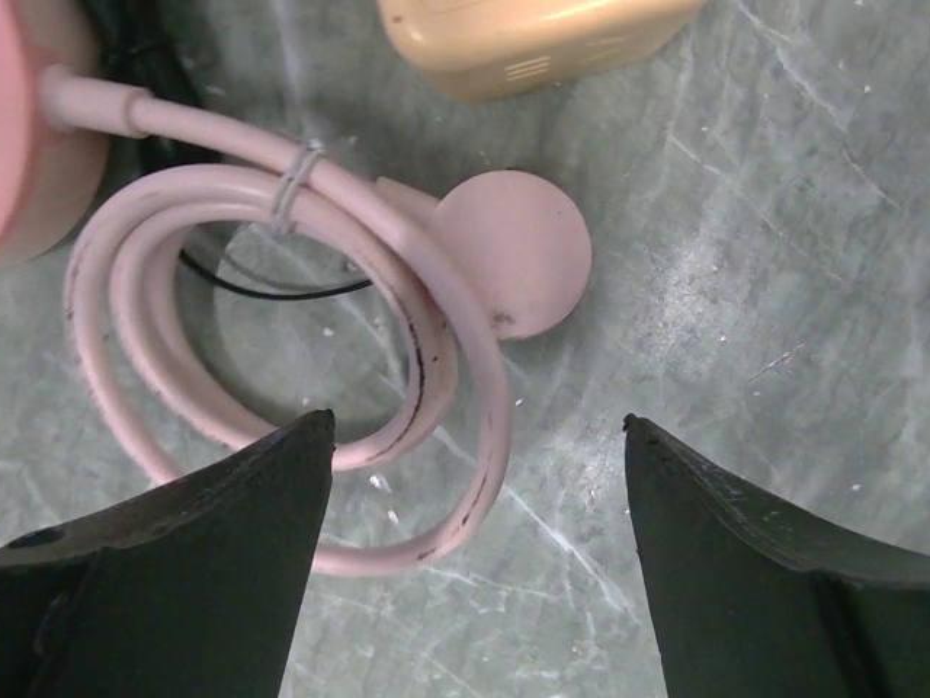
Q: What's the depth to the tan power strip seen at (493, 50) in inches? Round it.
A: 4
